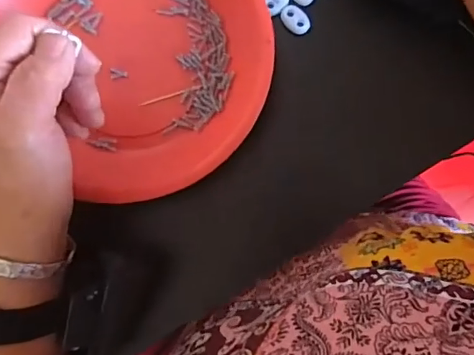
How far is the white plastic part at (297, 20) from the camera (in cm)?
34.7
